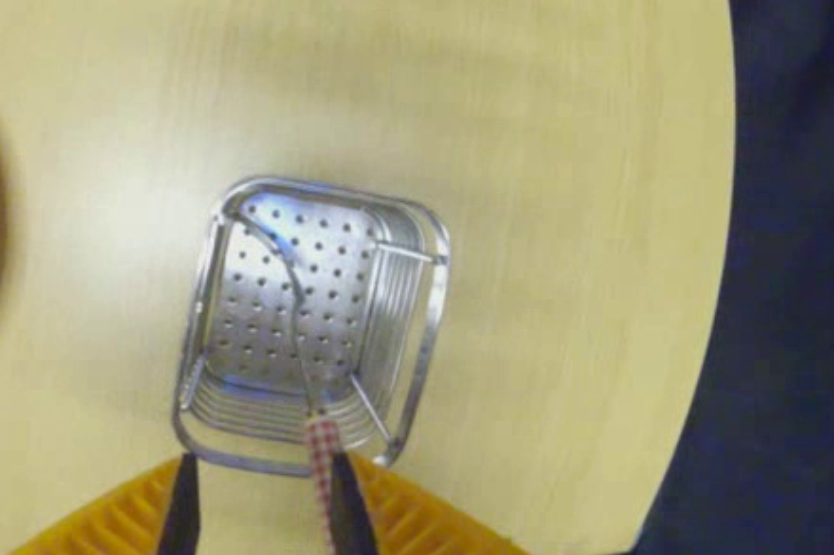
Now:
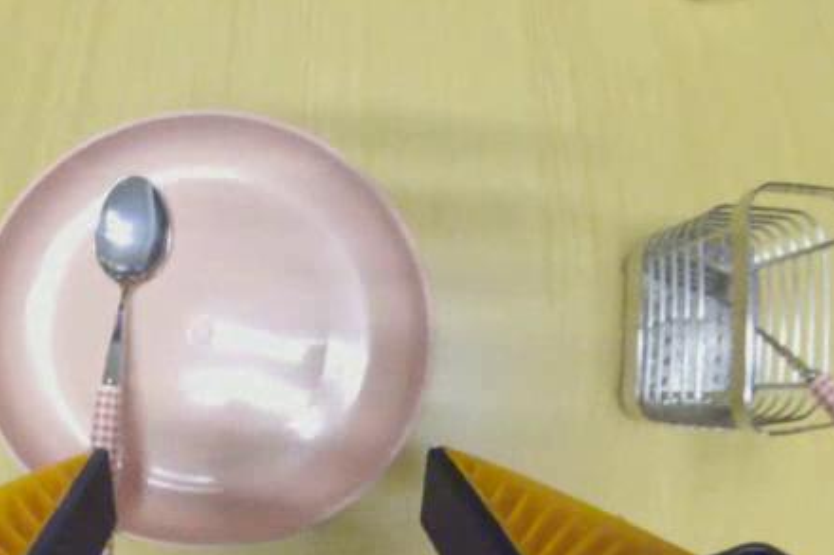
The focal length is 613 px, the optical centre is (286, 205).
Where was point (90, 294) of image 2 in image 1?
out of view
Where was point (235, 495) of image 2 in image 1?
out of view
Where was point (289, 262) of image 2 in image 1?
out of view
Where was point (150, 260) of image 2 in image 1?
out of view
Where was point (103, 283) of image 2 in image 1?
out of view
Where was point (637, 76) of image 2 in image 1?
out of view
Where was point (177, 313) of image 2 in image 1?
out of view
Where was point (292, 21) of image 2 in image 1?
out of view
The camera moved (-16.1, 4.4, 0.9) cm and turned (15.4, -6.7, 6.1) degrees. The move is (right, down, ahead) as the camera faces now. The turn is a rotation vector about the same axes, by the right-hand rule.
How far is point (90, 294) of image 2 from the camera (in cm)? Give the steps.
Same point in image 1: out of view, so can't triangulate
Estimated depth ≈ 27.2 cm
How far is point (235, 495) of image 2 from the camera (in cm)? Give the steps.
Same point in image 1: out of view, so can't triangulate
Estimated depth ≈ 23.7 cm
